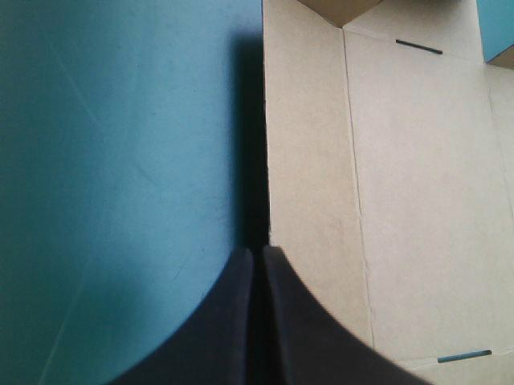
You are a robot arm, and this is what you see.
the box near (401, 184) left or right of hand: right
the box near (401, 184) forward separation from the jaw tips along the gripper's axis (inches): 8.3
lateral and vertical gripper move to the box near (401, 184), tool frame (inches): 5.0 to the right, 2.3 down
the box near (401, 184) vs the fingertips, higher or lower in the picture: higher
